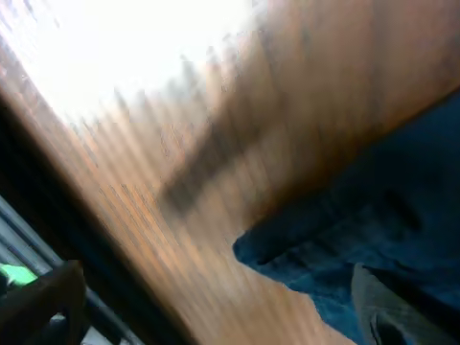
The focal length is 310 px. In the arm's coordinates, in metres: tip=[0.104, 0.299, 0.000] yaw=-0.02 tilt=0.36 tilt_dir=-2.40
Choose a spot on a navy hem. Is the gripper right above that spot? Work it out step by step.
Navy hem: at (290, 251)
Where the gripper would land: (231, 241)
Gap right in the picture ≈ 0.020 m
Gap up in the picture ≈ 0.006 m (measured parallel to the ground, though from here the point appears below the landing spot)
Picture right, in the arm's axes = (cos(yaw), sin(yaw)) = (cos(-0.02), sin(-0.02)) = (1.000, -0.020)
Picture up, in the arm's axes = (-sin(yaw), cos(yaw)) = (0.020, 1.000)
Move = gap right × picture right + gap up × picture up = 0.020 × (1.000, -0.020) + 0.006 × (0.020, 1.000) = (0.020, 0.006) m
New position = tip + move = (0.104, 0.299) + (0.020, 0.006) = (0.124, 0.305) m
Length of the move = √(0.020² + 0.006²) = 0.021 m
Lined up (within 0.02 m)? 0.021 ≥ 0.02, so no
